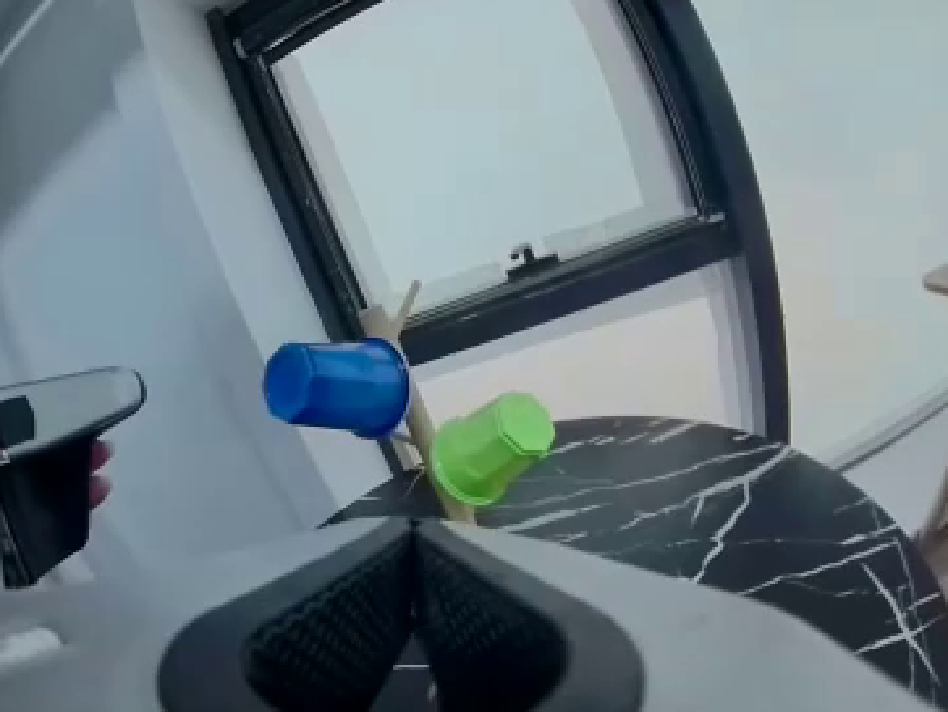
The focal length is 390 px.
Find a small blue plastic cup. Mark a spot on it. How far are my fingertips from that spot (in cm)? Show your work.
Where the fingertips would meet: at (394, 505), depth ≈ 10.7 cm
Small blue plastic cup: at (341, 386), depth ≈ 23.1 cm
Ahead = object depth - fingertip depth = 23.1 - 10.7 = 12.4 cm
Right of the fingertips ≈ -3.9 cm
Down from the fingertips ≈ -1.4 cm
Straight-line distance = sqrt(ahead^2 + right^2 + down^2) = sqrt(12.4^2 + (-3.9)^2 + (-1.4)^2) = 13.1 cm
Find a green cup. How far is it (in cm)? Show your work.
Position in the image: (485, 446)
Edges: (463, 417), (517, 474)
Size in pixels = sqrt((517 - 463)^2 + (474 - 417)^2) = 79 px
Real size ≈ 5.5 cm
Depth = focal length * real size / size in pixels = 390 * 5.5 / 79 = 27.2 cm
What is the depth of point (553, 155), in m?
0.814
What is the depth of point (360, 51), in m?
0.806
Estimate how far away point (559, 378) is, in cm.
90.8
